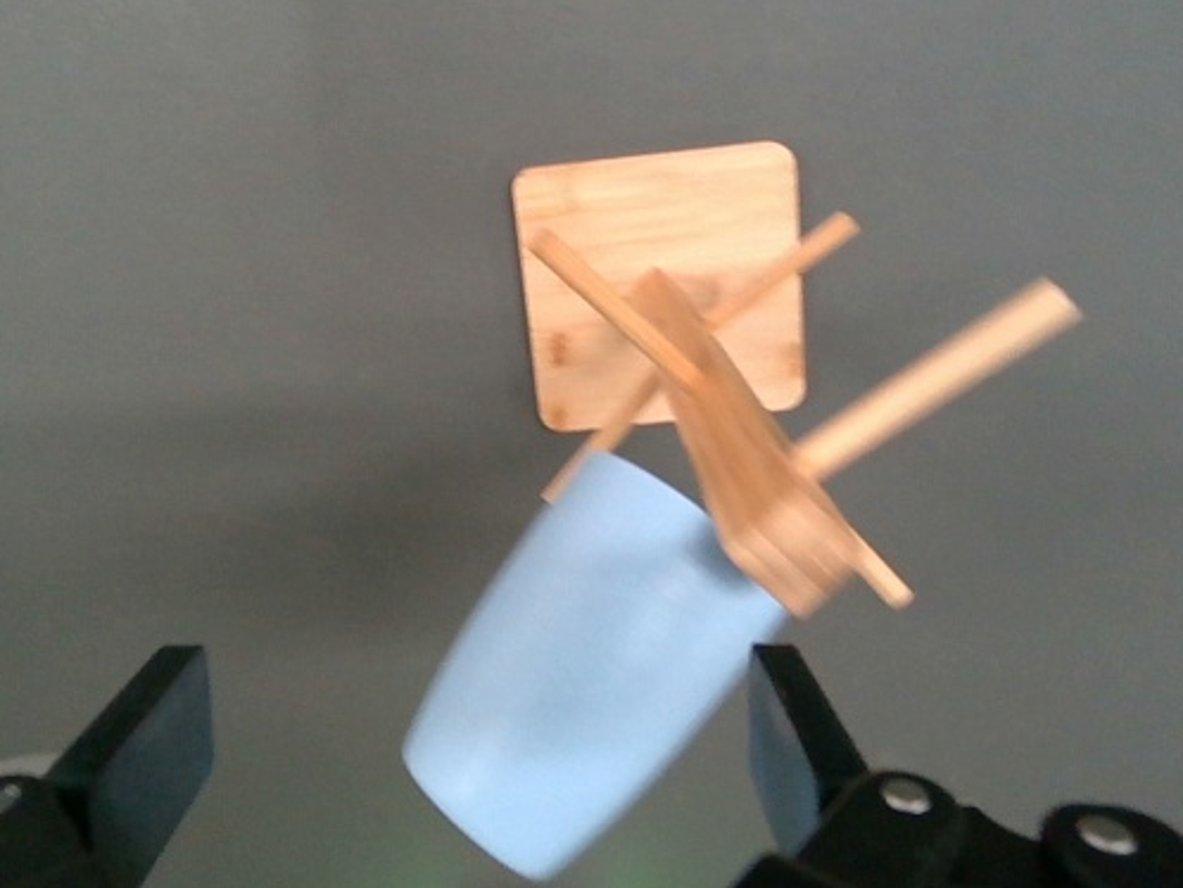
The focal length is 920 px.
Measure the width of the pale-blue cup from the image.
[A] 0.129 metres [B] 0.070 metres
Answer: [B] 0.070 metres
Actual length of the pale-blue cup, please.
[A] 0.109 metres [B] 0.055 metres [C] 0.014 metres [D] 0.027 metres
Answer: [A] 0.109 metres
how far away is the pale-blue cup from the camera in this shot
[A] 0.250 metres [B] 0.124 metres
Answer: [A] 0.250 metres
